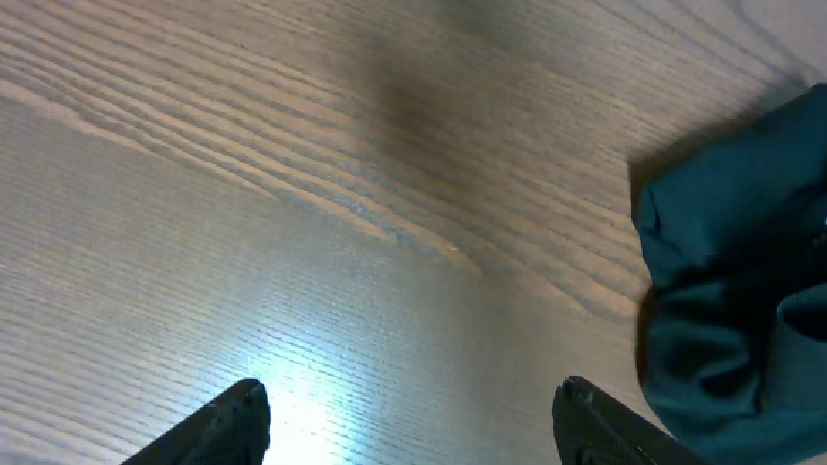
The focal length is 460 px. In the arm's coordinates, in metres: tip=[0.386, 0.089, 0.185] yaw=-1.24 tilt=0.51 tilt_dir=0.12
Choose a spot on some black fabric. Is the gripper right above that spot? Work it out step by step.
Black fabric: pixel (748, 219)
Going straight down, the gripper lands at: (375, 305)
Offset right in the image ≈ 0.238 m
Offset up in the image ≈ 0.057 m
Image right, in the arm's axes = (cos(yaw), sin(yaw)) = (cos(-1.24), sin(-1.24)) = (0.325, -0.946)
Image up, in the arm's axes = (-sin(yaw), cos(yaw)) = (0.946, 0.325)
Move = offset right × image right + offset up × image up = 0.238 × (0.325, -0.946) + 0.057 × (0.946, 0.325) = (0.131, -0.207) m
Target = tip + move = (0.386, 0.089) + (0.131, -0.207) = (0.517, -0.118) m
Distance to move = √(0.131² + (-0.207)²) = 0.245 m
Lined up (within 0.02 m)? 0.245 ≥ 0.02, so no
